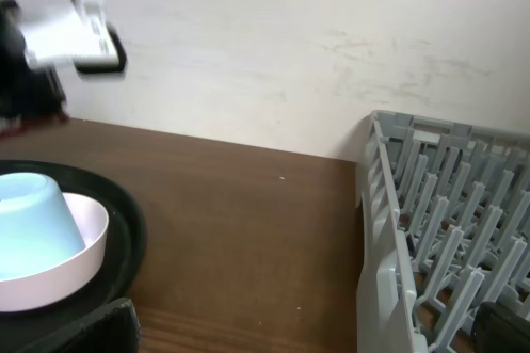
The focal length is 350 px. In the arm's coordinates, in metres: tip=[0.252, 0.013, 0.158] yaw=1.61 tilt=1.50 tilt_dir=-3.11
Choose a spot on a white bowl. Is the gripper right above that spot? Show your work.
White bowl: at (11, 294)
Where the gripper would land: below the image
Offset right in the image ≈ -0.203 m
Offset up in the image ≈ 0.122 m
Image right, in the arm's axes = (cos(yaw), sin(yaw)) = (cos(1.61), sin(1.61)) = (-0.039, 0.999)
Image up, in the arm's axes = (-sin(yaw), cos(yaw)) = (-0.999, -0.039)
Move = offset right × image right + offset up × image up = -0.203 × (-0.039, 0.999) + 0.122 × (-0.999, -0.039) = (-0.114, -0.208) m
Goal = tip + move = (0.252, 0.013) + (-0.114, -0.208) = (0.138, -0.195) m
Length of the move = √((-0.114)² + (-0.208)²) = 0.237 m
Lined up (within 0.02 m)? 0.237 ≥ 0.02, so no
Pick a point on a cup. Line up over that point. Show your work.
Cup: at (22, 225)
Where the gripper would land: below the image
Offset right in the image ≈ -0.198 m
Offset up in the image ≈ 0.144 m
Image right, in the arm's axes = (cos(yaw), sin(yaw)) = (cos(1.61), sin(1.61)) = (-0.039, 0.999)
Image up, in the arm's axes = (-sin(yaw), cos(yaw)) = (-0.999, -0.039)
Move = offset right × image right + offset up × image up = -0.198 × (-0.039, 0.999) + 0.144 × (-0.999, -0.039) = (-0.136, -0.203) m
Goal = tip + move = (0.252, 0.013) + (-0.136, -0.203) = (0.116, -0.190) m
Length of the move = √((-0.136)² + (-0.203)²) = 0.244 m
Already lined up (within 0.02 m)? 0.244 ≥ 0.02, so no
